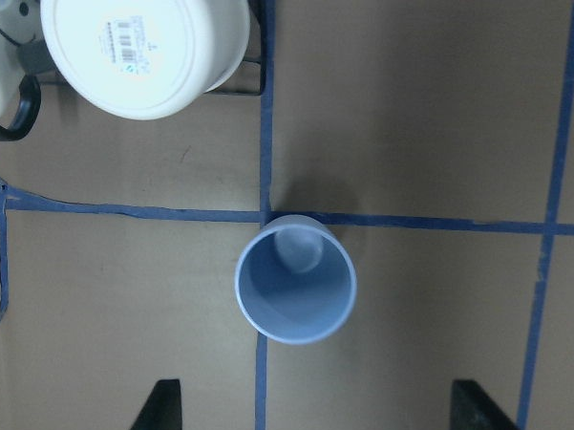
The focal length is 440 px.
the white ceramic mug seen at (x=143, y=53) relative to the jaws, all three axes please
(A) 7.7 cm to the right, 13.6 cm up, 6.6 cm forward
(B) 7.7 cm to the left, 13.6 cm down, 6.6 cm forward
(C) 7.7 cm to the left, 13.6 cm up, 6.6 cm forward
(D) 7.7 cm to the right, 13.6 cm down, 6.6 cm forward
(C)
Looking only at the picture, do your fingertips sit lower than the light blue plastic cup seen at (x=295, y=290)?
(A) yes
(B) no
(A)
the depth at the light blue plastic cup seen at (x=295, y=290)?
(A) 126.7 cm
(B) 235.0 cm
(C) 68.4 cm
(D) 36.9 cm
(D)
